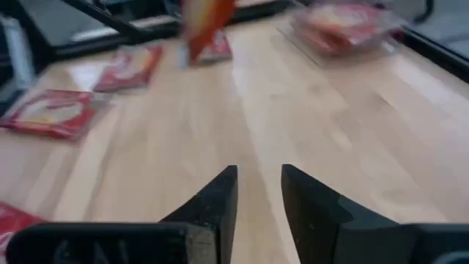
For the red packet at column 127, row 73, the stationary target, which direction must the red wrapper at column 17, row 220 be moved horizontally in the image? Right.
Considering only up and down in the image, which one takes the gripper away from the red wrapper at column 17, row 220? Up.
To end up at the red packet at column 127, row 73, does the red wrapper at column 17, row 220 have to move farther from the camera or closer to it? Farther.
